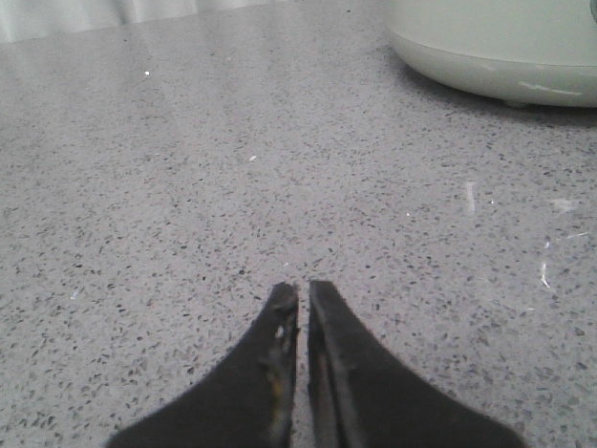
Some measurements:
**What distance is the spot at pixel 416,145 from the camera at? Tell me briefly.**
Looks like 26.6 cm.

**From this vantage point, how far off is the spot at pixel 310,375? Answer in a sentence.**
I'd estimate 10.4 cm.

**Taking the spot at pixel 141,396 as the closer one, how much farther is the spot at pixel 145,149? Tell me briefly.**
Roughly 14.2 cm.

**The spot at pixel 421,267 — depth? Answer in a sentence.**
The depth is 19.0 cm.

